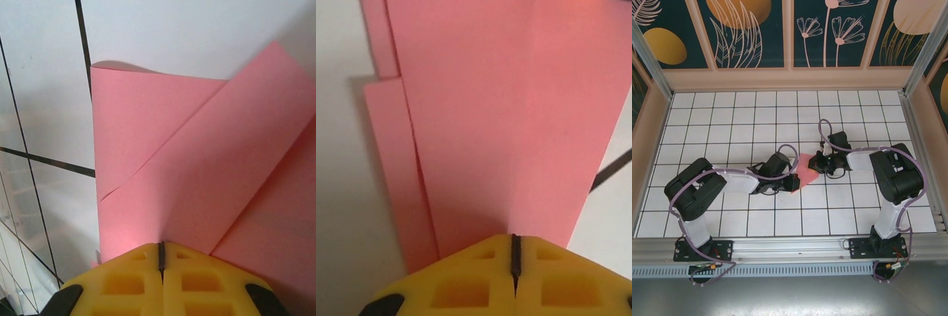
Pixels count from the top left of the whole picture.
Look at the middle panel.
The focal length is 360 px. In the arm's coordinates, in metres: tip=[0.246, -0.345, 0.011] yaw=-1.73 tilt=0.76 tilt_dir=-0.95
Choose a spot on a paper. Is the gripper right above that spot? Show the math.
Paper: at (512, 85)
Where the gripper would land: (506, 250)
Offset right in the image ≈ 0.001 m
Offset up in the image ≈ 0.045 m
Image right, in the arm's axes = (cos(yaw), sin(yaw)) = (cos(-1.73), sin(-1.73)) = (-0.159, -0.987)
Image up, in the arm's axes = (-sin(yaw), cos(yaw)) = (0.987, -0.159)
Move = offset right × image right + offset up × image up = 0.001 × (-0.159, -0.987) + 0.045 × (0.987, -0.159) = (0.044, -0.008) m
Goal = tip + move = (0.246, -0.345) + (0.044, -0.008) = (0.290, -0.353) m
Length of the move = √(0.044² + (-0.008)²) = 0.045 m
Lined up (within 0.02 m)? 0.045 ≥ 0.02, so no
